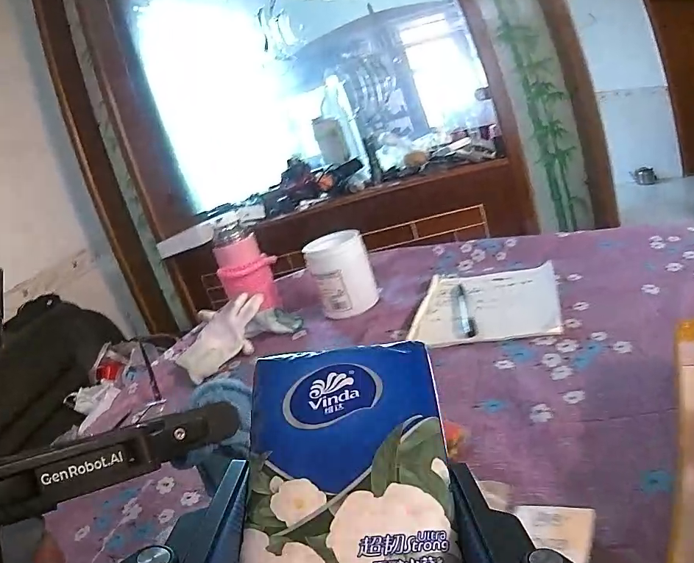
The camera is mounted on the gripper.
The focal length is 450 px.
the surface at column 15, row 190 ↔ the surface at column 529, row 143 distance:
1.87 metres
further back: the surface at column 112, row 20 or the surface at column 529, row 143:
the surface at column 112, row 20
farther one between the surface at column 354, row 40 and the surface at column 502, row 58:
the surface at column 354, row 40
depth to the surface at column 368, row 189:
1.31 metres
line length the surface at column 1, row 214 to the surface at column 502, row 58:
1.82 metres
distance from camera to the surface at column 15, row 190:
1.44 metres
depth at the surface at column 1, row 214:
1.37 metres
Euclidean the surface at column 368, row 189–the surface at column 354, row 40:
0.53 metres
